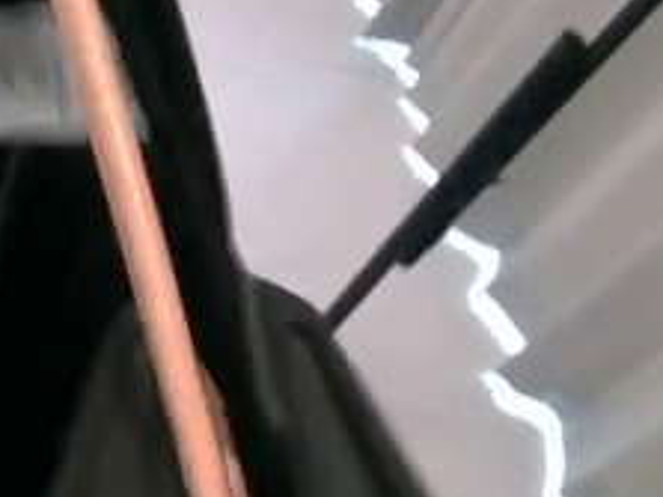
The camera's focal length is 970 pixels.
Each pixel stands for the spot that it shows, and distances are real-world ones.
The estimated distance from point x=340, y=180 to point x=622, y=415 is 0.63 meters.
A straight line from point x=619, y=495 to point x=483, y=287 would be 0.45 meters long.
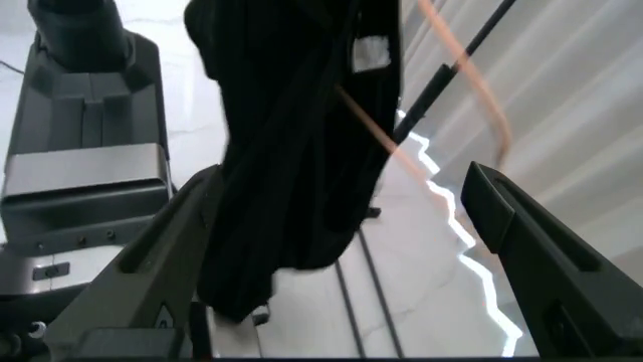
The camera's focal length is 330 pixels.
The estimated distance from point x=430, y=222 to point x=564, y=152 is 0.59 meters.
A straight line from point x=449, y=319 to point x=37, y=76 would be 1.36 meters long.
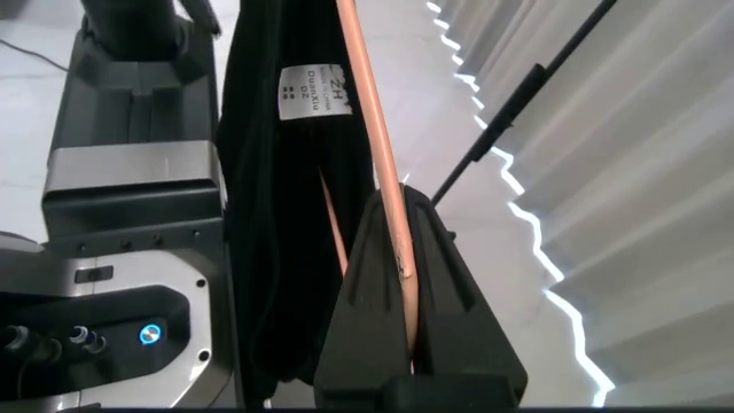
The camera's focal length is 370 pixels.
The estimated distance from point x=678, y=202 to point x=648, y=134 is 0.23 meters.
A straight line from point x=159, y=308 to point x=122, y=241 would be 0.08 meters long.
